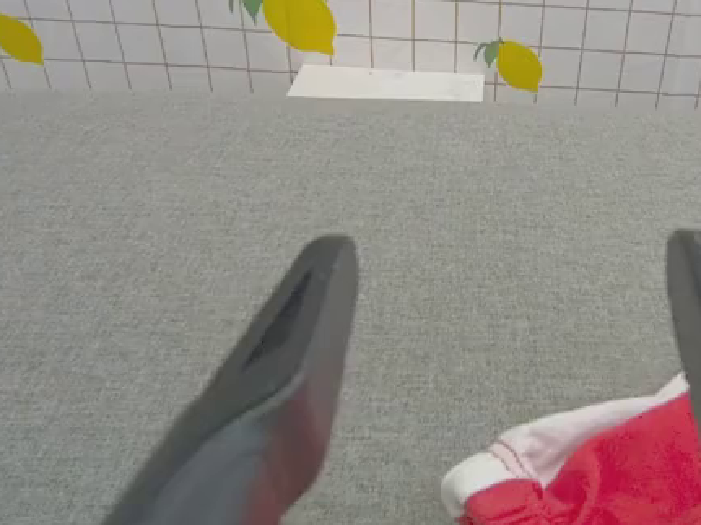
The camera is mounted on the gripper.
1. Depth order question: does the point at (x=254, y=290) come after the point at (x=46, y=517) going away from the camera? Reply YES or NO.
YES.
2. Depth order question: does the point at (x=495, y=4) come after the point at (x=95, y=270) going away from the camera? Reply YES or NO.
YES.
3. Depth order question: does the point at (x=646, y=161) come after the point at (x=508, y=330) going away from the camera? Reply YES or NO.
YES.
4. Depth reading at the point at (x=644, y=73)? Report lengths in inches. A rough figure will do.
About 35 inches.
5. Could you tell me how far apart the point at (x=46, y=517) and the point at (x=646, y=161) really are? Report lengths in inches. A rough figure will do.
They're about 11 inches apart.
